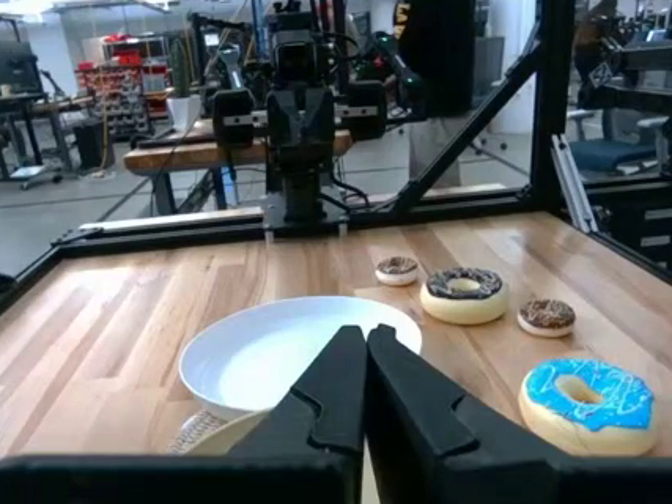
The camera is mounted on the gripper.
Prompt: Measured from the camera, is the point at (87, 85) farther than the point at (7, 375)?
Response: yes

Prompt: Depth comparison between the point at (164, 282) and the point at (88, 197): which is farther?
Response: the point at (88, 197)

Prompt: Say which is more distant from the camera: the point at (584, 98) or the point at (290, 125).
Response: the point at (584, 98)

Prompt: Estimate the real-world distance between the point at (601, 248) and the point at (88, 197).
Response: 397.5 centimeters

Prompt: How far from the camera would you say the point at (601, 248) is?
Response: 63.2 centimeters

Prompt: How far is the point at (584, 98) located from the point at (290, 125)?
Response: 67.6 centimeters

